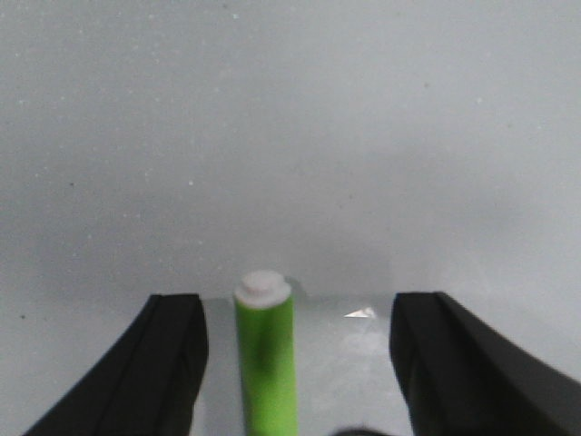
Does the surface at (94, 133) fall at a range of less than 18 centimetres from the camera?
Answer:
yep
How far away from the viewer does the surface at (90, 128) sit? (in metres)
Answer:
Depth: 0.120 metres.
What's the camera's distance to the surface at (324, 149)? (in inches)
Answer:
The camera is 4.8 inches from the surface at (324, 149).
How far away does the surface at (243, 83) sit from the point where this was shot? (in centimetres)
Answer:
The depth is 11.7 centimetres.
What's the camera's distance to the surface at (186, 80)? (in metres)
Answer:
The depth is 0.117 metres.
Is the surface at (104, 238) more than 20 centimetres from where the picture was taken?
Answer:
nope
